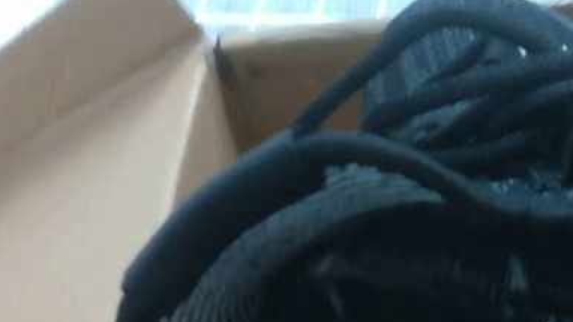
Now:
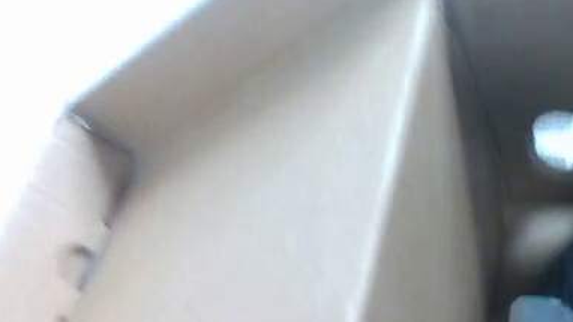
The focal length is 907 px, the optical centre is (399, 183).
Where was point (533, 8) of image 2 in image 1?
[295, 59]
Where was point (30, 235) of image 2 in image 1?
out of view
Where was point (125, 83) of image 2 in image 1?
out of view
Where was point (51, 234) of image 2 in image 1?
out of view
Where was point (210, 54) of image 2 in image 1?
[11, 98]
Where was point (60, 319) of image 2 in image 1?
out of view
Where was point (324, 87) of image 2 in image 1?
[118, 131]
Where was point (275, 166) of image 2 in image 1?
[76, 207]
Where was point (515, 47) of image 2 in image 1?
[286, 89]
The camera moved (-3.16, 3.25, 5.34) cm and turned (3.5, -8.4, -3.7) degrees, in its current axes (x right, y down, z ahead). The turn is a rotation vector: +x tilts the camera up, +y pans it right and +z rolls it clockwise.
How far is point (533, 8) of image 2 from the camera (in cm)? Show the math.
In image 1: (295, 59)
Lens distortion: small
Without the rotation = (295, 59) rotated by (-3.5, 8.4, 3.7) degrees = (435, 114)
Disparity in y = 114 - 8 = 106 px
Pixels from centre = 114 - 183 = -69 px
Depth = (focal length · move down - pixels from centre · move ahead) / disparity = (907 · 3.25 - (-69) · 5.34) / 106 = (2947.75 - (-368.46)) / 106 = 3316.21 / 106 = 31.3 cm
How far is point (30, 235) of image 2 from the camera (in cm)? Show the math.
In image 1: out of view, so can't triangulate
Depth by eye ≈ 39.5 cm
